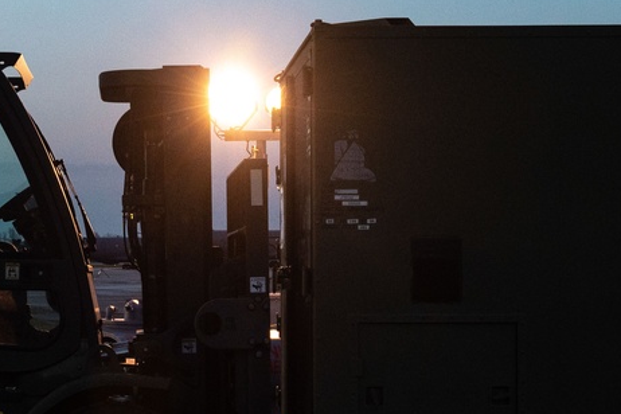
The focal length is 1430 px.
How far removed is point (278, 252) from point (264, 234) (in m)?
1.04

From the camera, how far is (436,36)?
7.06 metres

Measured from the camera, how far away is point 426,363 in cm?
699

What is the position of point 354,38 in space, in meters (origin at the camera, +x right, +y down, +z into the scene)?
(0.21, -0.81, 7.03)

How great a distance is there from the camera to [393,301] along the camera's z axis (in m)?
7.00

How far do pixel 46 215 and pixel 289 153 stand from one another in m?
1.49

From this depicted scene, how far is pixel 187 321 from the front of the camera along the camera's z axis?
24.8 ft

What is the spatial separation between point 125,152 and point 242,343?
1261mm

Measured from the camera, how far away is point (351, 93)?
7019 millimetres

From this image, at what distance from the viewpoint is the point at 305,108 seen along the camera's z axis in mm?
7329

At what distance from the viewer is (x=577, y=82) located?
7.07 m

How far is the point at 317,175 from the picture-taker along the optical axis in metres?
7.02

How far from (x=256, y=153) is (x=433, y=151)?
1.07m

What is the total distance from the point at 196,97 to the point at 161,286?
103 centimetres

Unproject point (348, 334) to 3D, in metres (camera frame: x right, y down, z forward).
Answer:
(0.19, 0.62, 6.99)

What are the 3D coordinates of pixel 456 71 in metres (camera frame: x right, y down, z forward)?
(0.70, -0.65, 7.05)

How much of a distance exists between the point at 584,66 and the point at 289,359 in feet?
7.69

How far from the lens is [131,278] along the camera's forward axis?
237 feet
